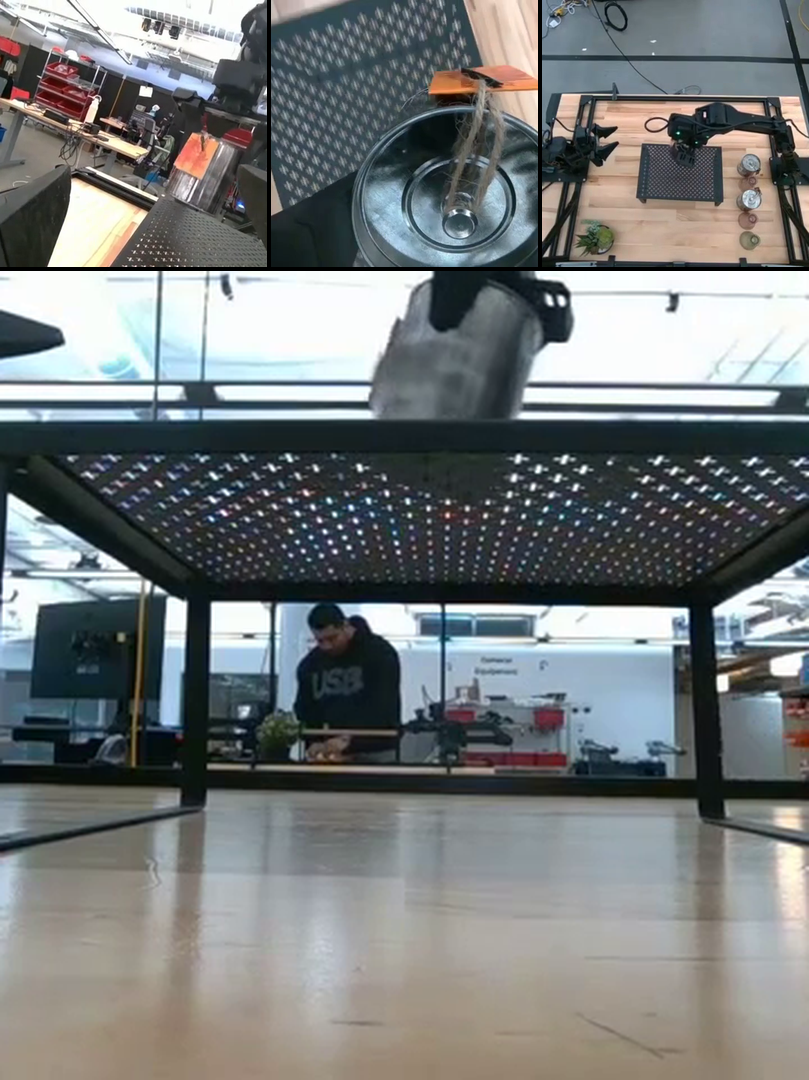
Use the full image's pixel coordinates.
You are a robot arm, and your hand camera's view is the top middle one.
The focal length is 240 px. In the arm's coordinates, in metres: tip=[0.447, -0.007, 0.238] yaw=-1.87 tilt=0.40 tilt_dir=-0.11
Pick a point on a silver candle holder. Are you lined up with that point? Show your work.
Silver candle holder: pixel (462, 194)
Spot straight below the gripper: (453, 175)
Offset right in the image ≈ 0.002 m
Offset up in the image ≈ -0.004 m
Image right, in the arm's axes = (cos(yaw), sin(yaw)) = (cos(-1.87), sin(-1.87)) = (-0.295, -0.956)
Image up, in the arm's axes = (-sin(yaw), cos(yaw)) = (0.956, -0.295)
Move = offset right × image right + offset up × image up = 0.002 × (-0.295, -0.956) + (-0.004) × (0.956, -0.295) = (-0.004, -0.001) m
New position = tip + move = (0.447, -0.007) + (-0.004, -0.001) = (0.443, -0.008) m
Length of the move = √((-0.004)² + (-0.001)²) = 0.004 m
Lined up (within 0.02 m)? 0.004 < 0.02, so yes
